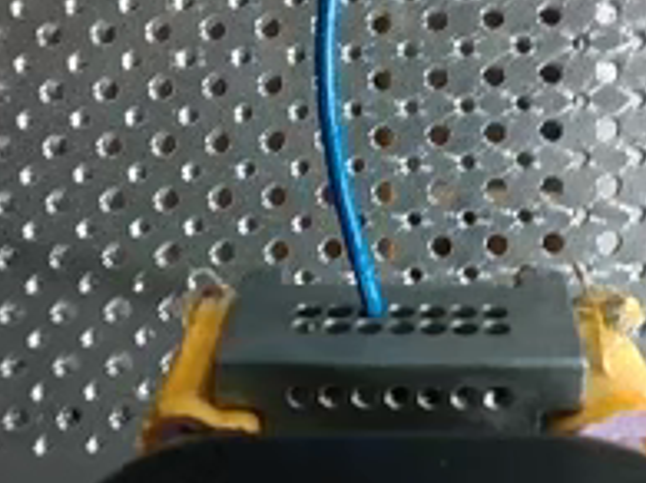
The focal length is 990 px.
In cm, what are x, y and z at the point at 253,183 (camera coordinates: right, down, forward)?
(-2.5, -2.1, 36.4)

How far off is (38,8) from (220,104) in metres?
0.075

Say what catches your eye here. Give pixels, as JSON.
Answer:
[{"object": "connector", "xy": [372, 302]}]

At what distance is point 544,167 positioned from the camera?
0.348 metres

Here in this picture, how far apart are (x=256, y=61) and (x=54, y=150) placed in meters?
0.083

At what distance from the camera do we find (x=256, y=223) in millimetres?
366

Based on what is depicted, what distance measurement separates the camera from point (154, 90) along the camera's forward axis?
0.369 metres

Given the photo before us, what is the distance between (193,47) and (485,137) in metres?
0.110

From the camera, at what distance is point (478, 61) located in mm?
350

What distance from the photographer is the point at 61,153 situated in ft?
1.239

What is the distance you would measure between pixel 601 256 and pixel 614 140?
4.1 centimetres

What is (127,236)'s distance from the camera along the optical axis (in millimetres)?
372

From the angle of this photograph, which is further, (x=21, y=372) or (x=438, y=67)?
(x=21, y=372)

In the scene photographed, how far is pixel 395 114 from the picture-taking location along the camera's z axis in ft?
1.166

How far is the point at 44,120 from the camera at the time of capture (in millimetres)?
374

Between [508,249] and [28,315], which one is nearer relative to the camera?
[508,249]

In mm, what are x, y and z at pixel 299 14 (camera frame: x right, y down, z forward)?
(-8, -81, 358)
